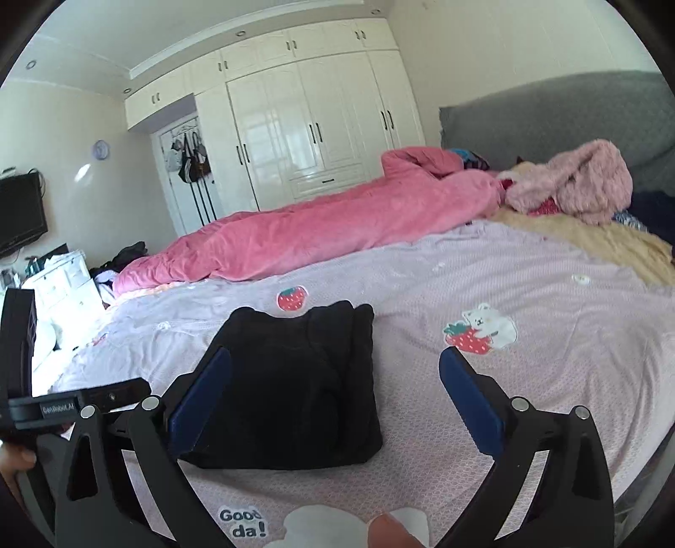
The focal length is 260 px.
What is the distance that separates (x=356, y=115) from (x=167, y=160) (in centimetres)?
253.5

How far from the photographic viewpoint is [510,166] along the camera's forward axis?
3.718ft

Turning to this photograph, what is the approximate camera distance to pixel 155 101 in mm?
1965

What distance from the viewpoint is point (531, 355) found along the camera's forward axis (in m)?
0.208

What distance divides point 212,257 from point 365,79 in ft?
8.758

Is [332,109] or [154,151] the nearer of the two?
[332,109]

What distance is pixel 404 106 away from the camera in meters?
2.367

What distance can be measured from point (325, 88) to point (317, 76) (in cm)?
17.1

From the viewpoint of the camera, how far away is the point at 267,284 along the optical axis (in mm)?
554

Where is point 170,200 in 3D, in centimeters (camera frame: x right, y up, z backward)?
(-230.8, 107.5, -297.3)

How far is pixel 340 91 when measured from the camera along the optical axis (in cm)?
225.2

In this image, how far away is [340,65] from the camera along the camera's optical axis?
2128mm

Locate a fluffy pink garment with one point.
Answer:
[578,186]

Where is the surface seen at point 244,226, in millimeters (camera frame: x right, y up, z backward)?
(-250, 140, -676)

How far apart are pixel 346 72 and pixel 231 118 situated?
52.78 inches

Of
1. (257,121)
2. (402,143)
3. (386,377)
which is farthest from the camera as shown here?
(402,143)

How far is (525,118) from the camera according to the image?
89.2cm

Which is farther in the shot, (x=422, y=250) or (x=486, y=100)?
(x=486, y=100)
